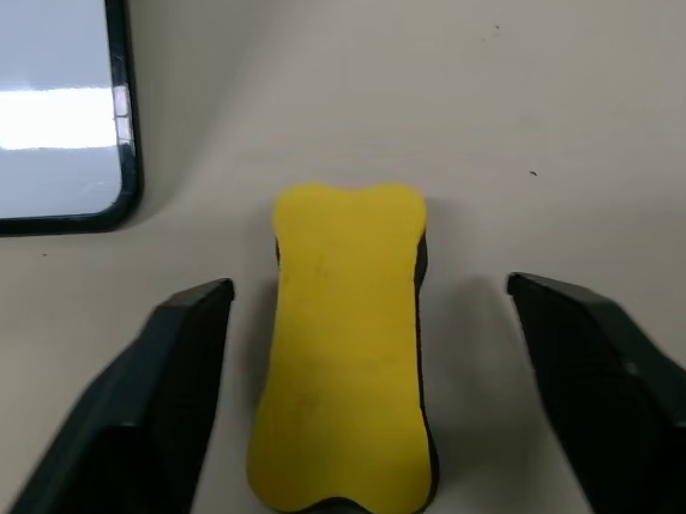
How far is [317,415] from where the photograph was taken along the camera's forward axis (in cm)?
9.0

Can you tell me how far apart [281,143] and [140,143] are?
0.04 meters

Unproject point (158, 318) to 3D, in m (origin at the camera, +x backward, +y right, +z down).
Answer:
(-0.073, -0.029, 0.010)

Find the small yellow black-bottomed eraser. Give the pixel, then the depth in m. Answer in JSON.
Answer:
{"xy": [344, 349], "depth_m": 0.094}

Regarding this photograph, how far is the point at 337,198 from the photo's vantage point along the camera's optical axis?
104 mm

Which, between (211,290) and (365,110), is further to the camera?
(365,110)

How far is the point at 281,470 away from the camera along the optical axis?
87 millimetres

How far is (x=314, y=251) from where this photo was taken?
0.329 feet

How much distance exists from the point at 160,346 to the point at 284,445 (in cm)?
3.4

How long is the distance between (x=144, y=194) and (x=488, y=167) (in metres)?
0.09

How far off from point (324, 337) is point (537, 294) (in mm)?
42

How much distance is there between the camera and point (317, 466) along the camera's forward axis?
87 mm

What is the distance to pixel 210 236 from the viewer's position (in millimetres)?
115

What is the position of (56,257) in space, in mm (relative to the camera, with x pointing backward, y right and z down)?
(-111, -70, 0)

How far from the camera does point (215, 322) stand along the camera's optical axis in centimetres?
8.2

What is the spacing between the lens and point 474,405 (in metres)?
0.11

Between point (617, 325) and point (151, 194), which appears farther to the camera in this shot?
point (151, 194)
